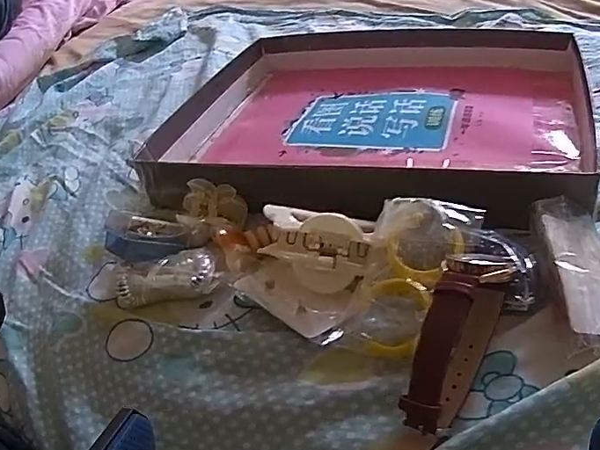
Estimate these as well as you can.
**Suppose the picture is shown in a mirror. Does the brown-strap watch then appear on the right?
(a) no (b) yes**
(a) no

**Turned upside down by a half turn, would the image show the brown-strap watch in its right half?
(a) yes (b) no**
(b) no

